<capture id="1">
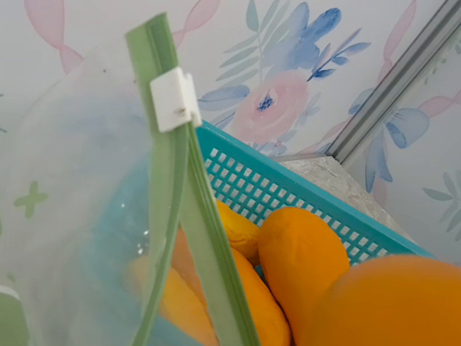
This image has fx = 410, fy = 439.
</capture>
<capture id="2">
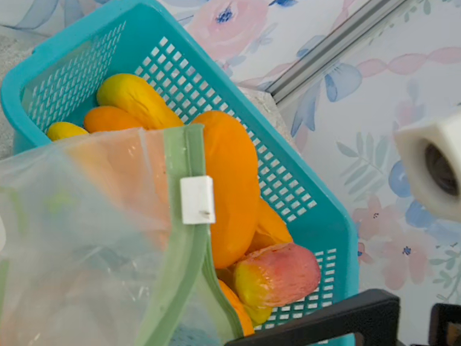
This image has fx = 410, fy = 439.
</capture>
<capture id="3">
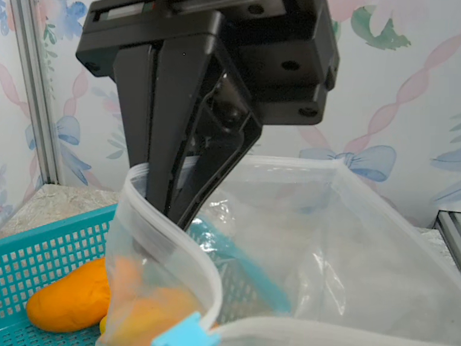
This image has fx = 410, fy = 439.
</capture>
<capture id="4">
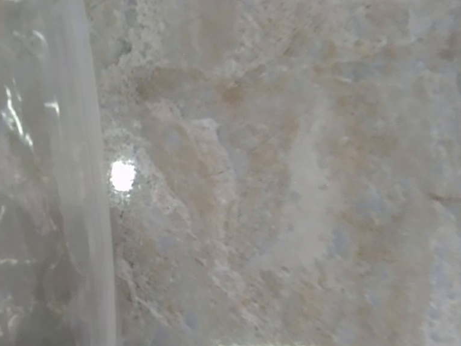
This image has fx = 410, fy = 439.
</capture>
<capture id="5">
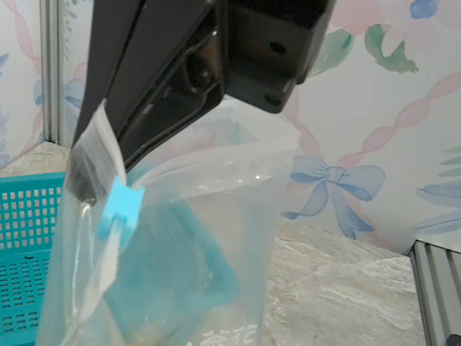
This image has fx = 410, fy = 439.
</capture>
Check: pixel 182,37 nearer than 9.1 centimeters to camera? no
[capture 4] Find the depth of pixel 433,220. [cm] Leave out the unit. 12.6
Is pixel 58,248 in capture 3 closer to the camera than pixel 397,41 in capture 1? yes
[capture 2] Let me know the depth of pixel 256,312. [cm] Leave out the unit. 38.7
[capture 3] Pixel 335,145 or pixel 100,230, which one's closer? pixel 100,230
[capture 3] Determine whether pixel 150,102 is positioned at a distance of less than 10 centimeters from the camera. no
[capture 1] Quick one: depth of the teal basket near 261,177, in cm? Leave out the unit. 48.1
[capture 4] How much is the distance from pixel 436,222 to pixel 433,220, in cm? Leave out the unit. 0.1
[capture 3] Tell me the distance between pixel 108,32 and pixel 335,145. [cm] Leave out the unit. 62.8
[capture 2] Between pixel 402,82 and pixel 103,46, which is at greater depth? pixel 402,82
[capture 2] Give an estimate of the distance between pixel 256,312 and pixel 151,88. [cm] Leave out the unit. 24.4
